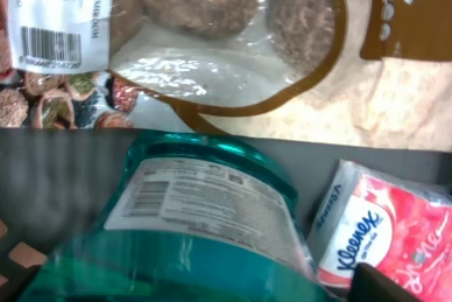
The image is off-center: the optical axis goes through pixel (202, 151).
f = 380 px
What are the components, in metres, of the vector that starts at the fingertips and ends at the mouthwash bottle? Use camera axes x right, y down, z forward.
(-0.006, -0.008, -0.029)
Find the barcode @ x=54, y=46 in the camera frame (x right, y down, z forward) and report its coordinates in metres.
(-0.057, -0.041, 0.146)
